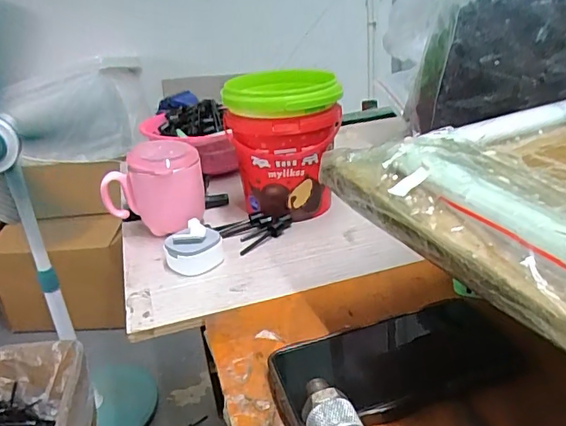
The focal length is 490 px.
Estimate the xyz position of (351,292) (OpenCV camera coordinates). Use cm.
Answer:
(6.1, 7.1, 43.4)

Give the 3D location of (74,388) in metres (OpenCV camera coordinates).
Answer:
(-0.313, 0.263, 0.735)

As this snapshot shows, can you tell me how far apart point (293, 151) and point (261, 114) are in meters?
0.053

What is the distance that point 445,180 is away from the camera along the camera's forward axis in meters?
0.279

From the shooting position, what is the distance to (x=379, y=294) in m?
0.429

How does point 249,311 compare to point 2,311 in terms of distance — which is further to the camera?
point 2,311

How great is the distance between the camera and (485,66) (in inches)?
16.32

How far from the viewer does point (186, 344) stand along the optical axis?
4.418 ft

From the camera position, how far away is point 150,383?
4.422 feet

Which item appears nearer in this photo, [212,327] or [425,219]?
[425,219]

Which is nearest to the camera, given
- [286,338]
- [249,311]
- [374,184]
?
[374,184]

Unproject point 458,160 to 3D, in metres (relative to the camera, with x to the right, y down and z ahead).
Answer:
(0.108, -0.032, 0.301)

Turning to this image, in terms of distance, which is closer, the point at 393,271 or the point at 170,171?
the point at 393,271

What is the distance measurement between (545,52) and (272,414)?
0.350 m

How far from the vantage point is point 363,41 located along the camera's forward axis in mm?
1948

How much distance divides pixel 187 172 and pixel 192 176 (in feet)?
0.046

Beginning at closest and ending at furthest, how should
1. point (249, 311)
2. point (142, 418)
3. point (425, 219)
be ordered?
point (425, 219), point (249, 311), point (142, 418)

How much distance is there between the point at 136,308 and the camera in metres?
0.438

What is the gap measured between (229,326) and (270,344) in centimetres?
4.5

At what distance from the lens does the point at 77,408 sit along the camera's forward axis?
0.705 m

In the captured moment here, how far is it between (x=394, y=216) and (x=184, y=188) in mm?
324

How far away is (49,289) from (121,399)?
0.417m

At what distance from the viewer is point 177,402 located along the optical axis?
51.83 inches
